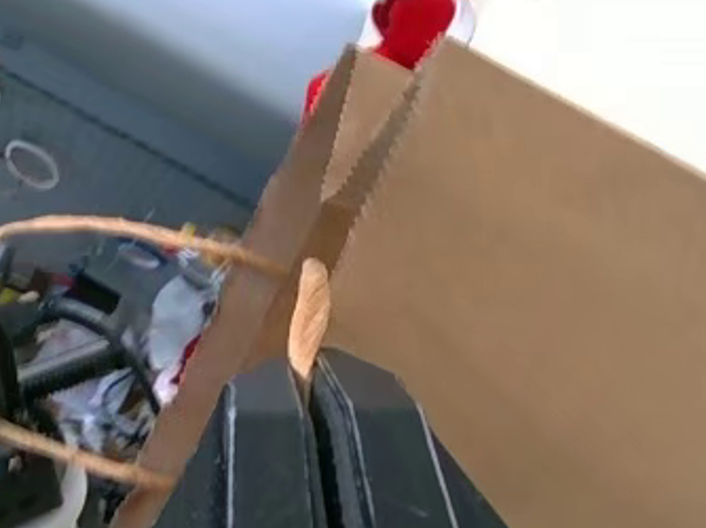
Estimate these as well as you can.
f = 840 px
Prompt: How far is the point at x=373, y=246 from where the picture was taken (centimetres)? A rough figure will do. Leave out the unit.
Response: 11

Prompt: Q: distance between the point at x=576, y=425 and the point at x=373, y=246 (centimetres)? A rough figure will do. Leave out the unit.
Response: 4

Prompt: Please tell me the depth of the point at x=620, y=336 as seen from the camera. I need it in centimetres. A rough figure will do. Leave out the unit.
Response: 13

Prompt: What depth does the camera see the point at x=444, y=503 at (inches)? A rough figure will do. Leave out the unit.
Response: 3

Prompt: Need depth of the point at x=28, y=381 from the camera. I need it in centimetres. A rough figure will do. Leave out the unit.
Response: 26

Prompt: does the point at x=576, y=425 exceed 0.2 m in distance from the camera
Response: No.

